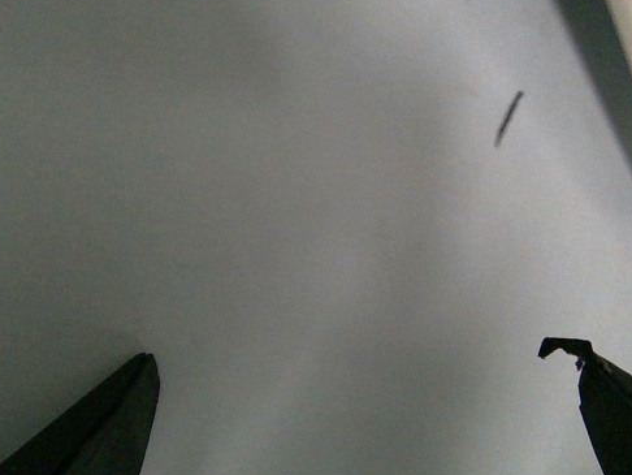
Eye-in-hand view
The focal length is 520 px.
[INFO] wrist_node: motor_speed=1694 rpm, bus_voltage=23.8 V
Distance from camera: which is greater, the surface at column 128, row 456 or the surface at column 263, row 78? The surface at column 263, row 78.
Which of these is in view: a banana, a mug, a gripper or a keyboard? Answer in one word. Gripper
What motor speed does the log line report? The log line reports a motor speed of 1694 rpm.
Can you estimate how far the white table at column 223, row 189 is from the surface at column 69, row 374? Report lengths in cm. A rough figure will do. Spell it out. Five centimetres.
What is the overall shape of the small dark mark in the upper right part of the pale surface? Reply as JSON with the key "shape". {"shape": "thin line"}
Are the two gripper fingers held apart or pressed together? Held apart
